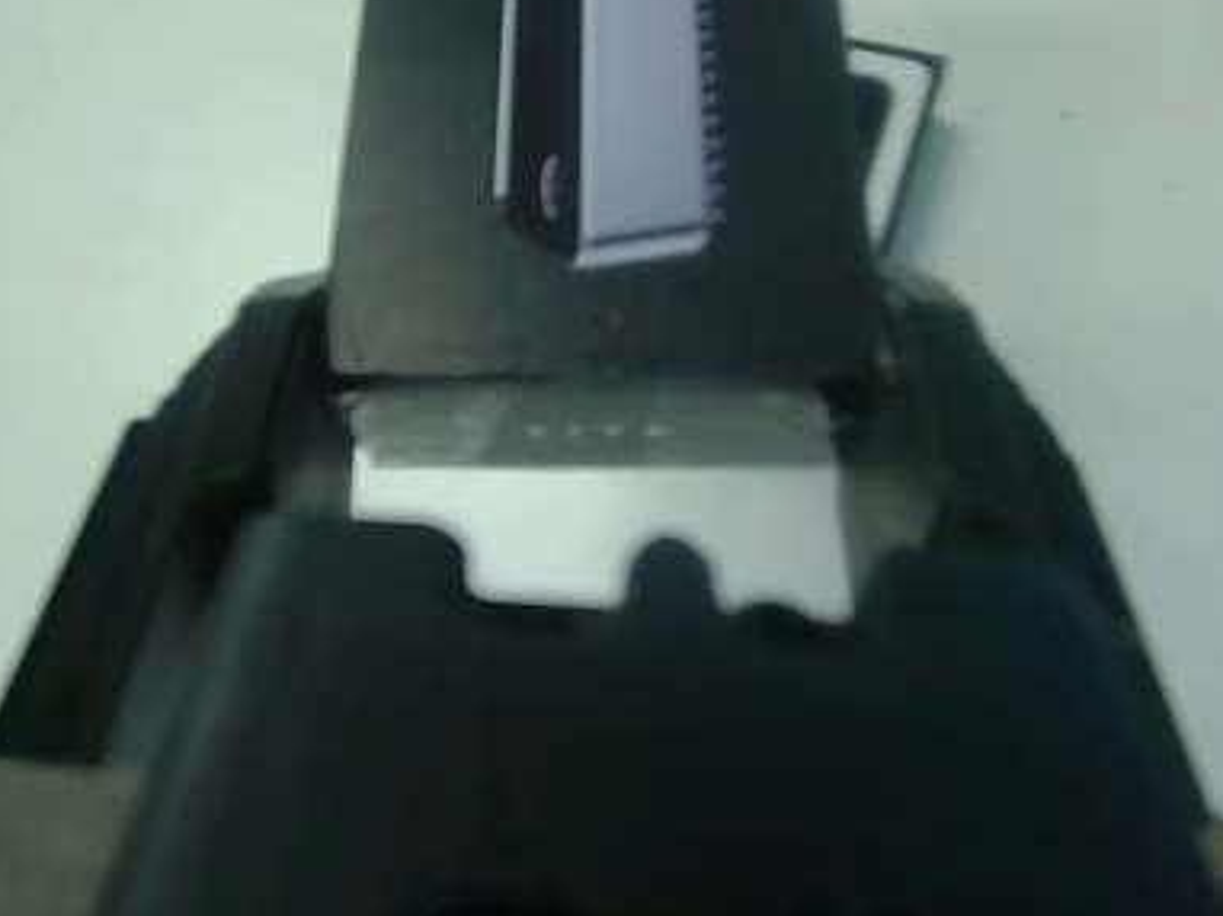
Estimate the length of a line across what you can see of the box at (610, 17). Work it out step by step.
Actual span: about 5.3 cm
Opposite edges: (366, 17), (837, 17)
Span in the image = 837 - 366 = 471 px
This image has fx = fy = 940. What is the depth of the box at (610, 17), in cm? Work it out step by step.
Distance from the camera = focal length * actual span / span in the image = 940 * 5.3 / 471 = 10.6 cm
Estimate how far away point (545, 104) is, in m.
0.10
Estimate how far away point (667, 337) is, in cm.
9.2
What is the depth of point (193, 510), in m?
0.07
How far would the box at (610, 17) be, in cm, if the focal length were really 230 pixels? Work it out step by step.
Distance from the camera = focal length * actual span / span in the image = 230 * 5.3 / 471 = 2.6 cm
